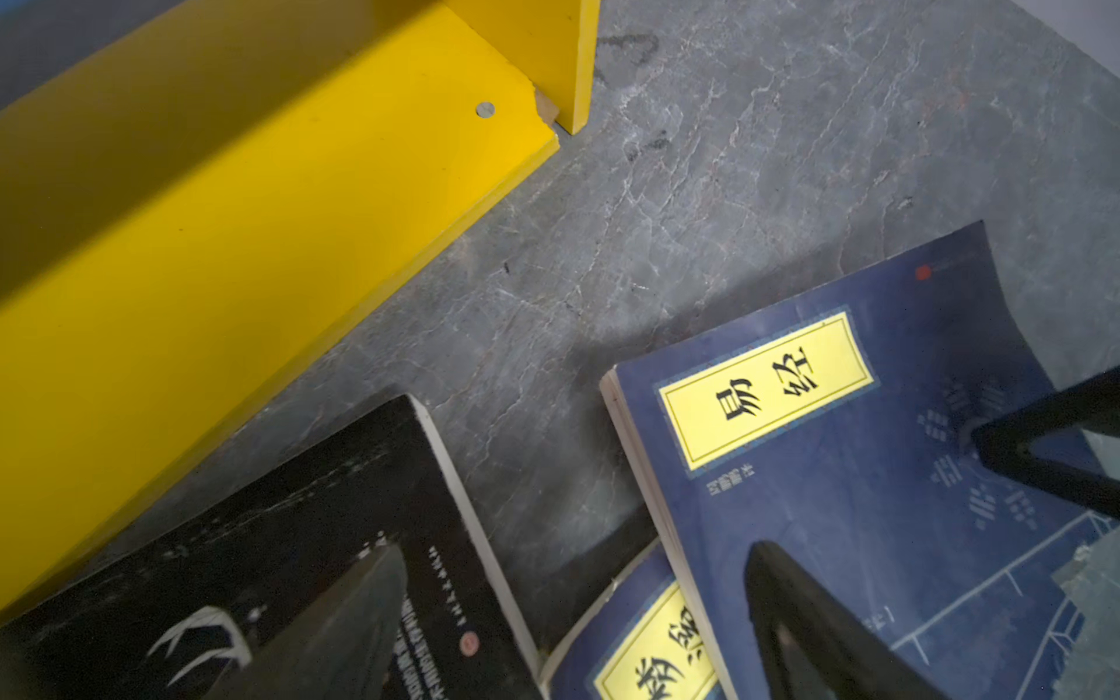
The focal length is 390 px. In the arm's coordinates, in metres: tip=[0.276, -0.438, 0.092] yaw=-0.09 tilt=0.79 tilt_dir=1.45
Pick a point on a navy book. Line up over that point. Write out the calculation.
Navy book: pixel (795, 424)
Spot straight below the gripper: (557, 536)
Gap right in the image: about 0.093 m
Gap up in the image: about 0.040 m
Image right, in the arm's axes = (cos(yaw), sin(yaw)) = (cos(-0.09), sin(-0.09)) = (0.996, -0.090)
Image up, in the arm's axes = (-sin(yaw), cos(yaw)) = (0.090, 0.996)
Move = gap right * image right + gap up * image up = 0.093 * (0.996, -0.090) + 0.040 * (0.090, 0.996) = (0.096, 0.031) m
Target = tip + move = (0.276, -0.438) + (0.096, 0.031) = (0.372, -0.407) m
Distance to move = sqrt(0.096^2 + 0.031^2) = 0.101 m
Lined up before the move (within 0.02 m)? 0.101 >= 0.02, so no
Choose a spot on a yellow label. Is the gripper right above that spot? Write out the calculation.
Yellow label: pixel (729, 404)
Spot straight below the gripper: (557, 536)
Gap right in the image: about 0.067 m
Gap up in the image: about 0.047 m
Image right, in the arm's axes = (cos(yaw), sin(yaw)) = (cos(-0.09), sin(-0.09)) = (0.996, -0.090)
Image up, in the arm's axes = (-sin(yaw), cos(yaw)) = (0.090, 0.996)
Move = gap right * image right + gap up * image up = 0.067 * (0.996, -0.090) + 0.047 * (0.090, 0.996) = (0.071, 0.041) m
Target = tip + move = (0.276, -0.438) + (0.071, 0.041) = (0.347, -0.397) m
Distance to move = sqrt(0.071^2 + 0.041^2) = 0.082 m
Lined up (within 0.02 m)? 0.082 >= 0.02, so no
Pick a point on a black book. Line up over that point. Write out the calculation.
Black book: pixel (161, 623)
Spot straight below the gripper: (557, 536)
Gap right in the image: about -0.136 m
Gap up in the image: about -0.022 m
Image right, in the arm's axes = (cos(yaw), sin(yaw)) = (cos(-0.09), sin(-0.09)) = (0.996, -0.090)
Image up, in the arm's axes = (-sin(yaw), cos(yaw)) = (0.090, 0.996)
Move = gap right * image right + gap up * image up = -0.136 * (0.996, -0.090) + (-0.022) * (0.090, 0.996) = (-0.137, -0.010) m
Target = tip + move = (0.276, -0.438) + (-0.137, -0.010) = (0.139, -0.448) m
Distance to move = sqrt((-0.137)^2 + (-0.010)^2) = 0.137 m
Lined up before the move (within 0.02 m)? 0.137 >= 0.02, so no
